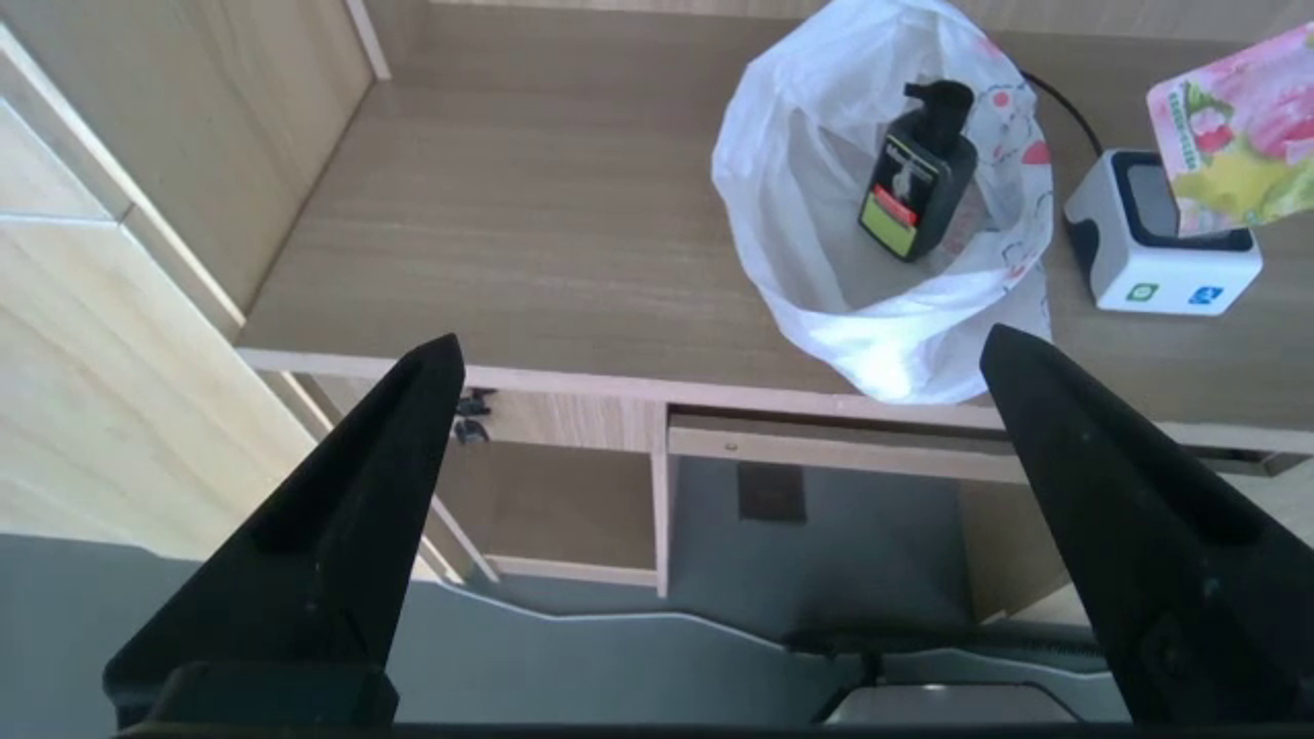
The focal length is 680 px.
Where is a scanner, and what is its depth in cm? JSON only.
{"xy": [1150, 259], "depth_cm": 44.9}
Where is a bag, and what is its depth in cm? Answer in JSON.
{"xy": [902, 337], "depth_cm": 39.3}
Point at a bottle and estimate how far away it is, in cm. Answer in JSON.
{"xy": [918, 175], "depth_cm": 45.2}
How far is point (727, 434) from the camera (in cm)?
54.1
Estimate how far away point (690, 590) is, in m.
1.055
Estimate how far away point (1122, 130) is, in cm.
59.4
